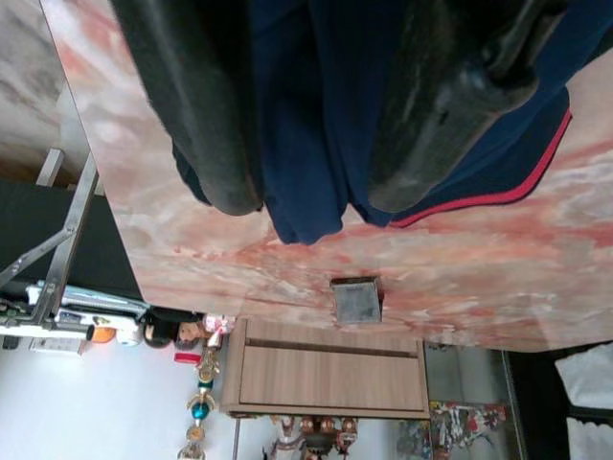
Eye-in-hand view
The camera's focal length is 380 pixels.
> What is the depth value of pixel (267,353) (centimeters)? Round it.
108
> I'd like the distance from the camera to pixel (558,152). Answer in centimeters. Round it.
22
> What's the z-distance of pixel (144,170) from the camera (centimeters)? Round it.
26
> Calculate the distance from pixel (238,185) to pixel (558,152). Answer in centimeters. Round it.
22
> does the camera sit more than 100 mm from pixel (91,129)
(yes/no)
yes
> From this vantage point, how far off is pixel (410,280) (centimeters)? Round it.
44
